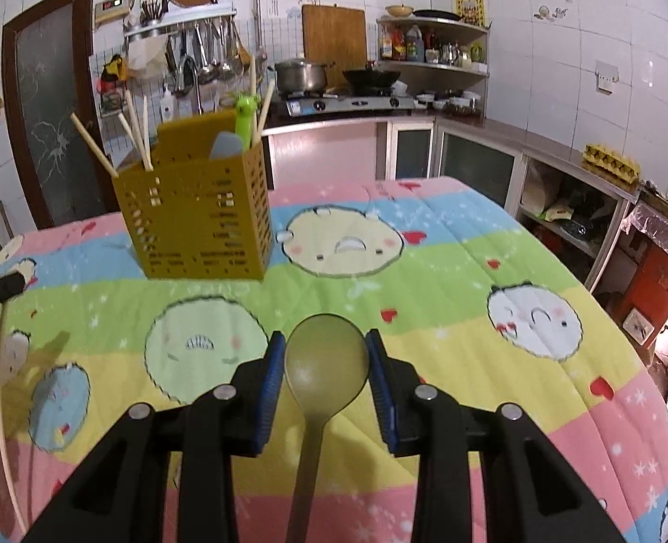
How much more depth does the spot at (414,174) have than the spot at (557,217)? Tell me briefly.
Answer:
Roughly 557 millimeters farther from the camera.
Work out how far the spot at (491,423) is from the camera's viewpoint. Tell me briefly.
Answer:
I'd estimate 67 millimeters.
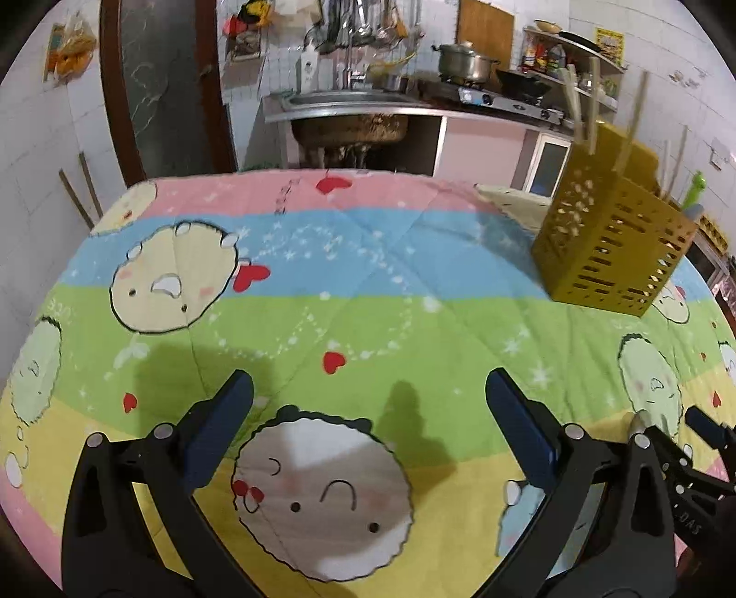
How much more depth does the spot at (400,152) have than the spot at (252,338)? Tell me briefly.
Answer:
Roughly 1019 millimeters farther from the camera.
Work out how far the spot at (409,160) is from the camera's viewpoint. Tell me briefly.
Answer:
I'd estimate 1158 millimeters.
